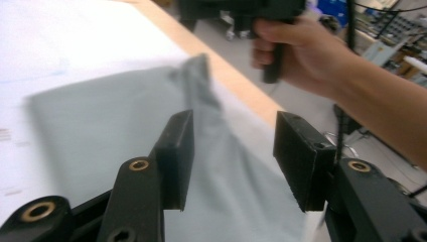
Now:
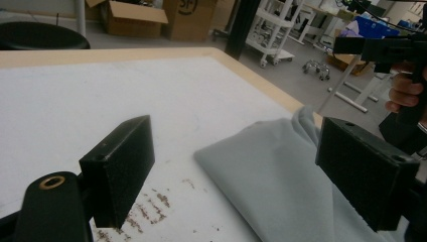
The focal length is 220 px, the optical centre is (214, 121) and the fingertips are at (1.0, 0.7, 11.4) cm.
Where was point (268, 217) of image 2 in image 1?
[86, 177]
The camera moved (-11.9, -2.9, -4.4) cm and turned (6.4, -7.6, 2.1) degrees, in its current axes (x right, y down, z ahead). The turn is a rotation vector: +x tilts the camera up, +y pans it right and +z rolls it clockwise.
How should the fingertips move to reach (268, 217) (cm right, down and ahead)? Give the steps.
Match in image 1: (86, 177)
Lens distortion: small
With the camera's turn undone = (86, 177) rotated by (-6.4, 7.6, -2.1) degrees = (121, 204)
Parallax in x = 121 - 268 = -147 px
Pixels from centre = 121 - 214 = -93 px
Depth = (focal length · move right - pixels from centre · move ahead) / parallax = (220 · (-11.9) - (-93) · (-4.4)) / (-147) = (-2618 - 409.2) / (-147) = -3027.2 / (-147) = 20.6 cm
Right of the camera = (x - centre x) · depth / focal length = (268 - 214) · 20.6 / 220 = 5.1 cm
Down from the camera = (y - centre y) · depth / focal length = (217 - 121) · 20.6 / 220 = 9.0 cm
From the fingertips = (right, down, depth) - fingertips = (5.1, 9.0, 20.6) - (1.0, 0.7, 11.4) = (4.1, 8.3, 9.2) cm
Would closing now pinch that exact spot? no
